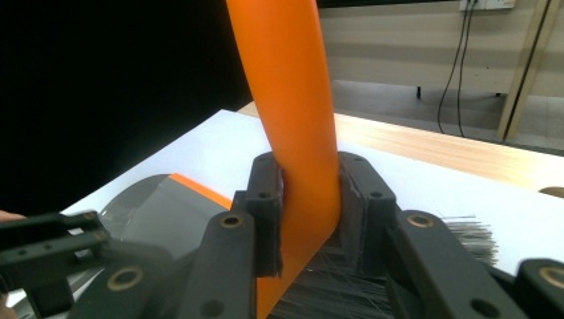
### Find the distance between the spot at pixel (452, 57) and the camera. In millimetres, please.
1215 millimetres

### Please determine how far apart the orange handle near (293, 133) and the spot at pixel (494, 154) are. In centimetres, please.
40.7 centimetres

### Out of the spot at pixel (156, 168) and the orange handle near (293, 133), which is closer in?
the orange handle near (293, 133)

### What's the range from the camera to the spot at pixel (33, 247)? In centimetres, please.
14.7 centimetres

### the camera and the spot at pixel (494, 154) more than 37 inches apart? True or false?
false

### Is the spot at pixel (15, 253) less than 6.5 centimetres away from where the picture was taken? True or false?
false

